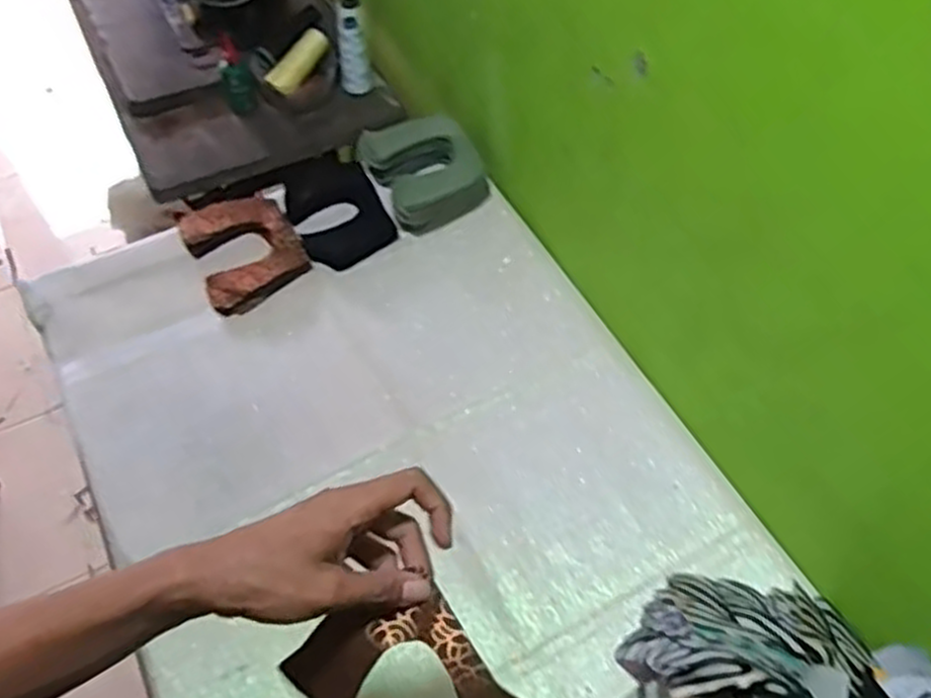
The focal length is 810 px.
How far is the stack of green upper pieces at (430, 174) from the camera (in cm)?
109.4
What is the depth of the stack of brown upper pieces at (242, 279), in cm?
103.8
